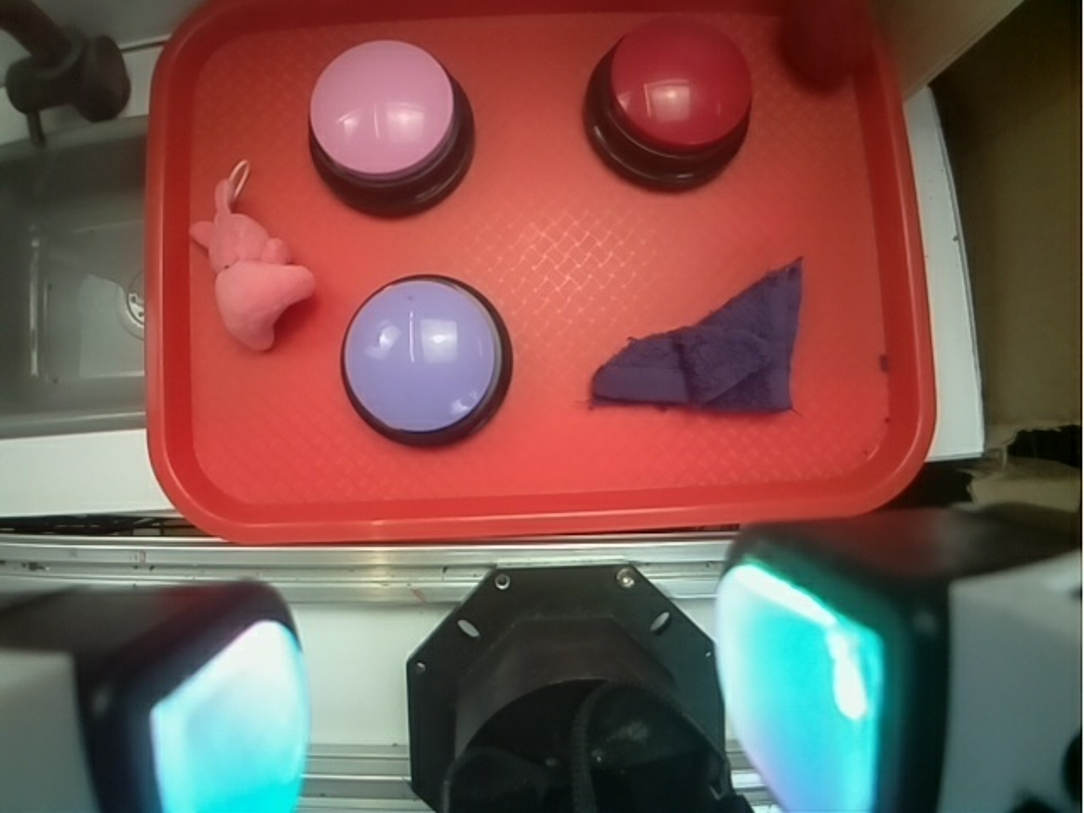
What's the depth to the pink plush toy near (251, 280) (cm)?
25.9 centimetres

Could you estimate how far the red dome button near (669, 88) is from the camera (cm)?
26.7 centimetres

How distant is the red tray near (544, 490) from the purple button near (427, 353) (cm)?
9.4 centimetres

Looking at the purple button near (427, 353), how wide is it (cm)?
7.5 centimetres

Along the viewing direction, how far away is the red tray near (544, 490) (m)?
0.292 metres

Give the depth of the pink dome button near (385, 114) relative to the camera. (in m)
0.264 metres

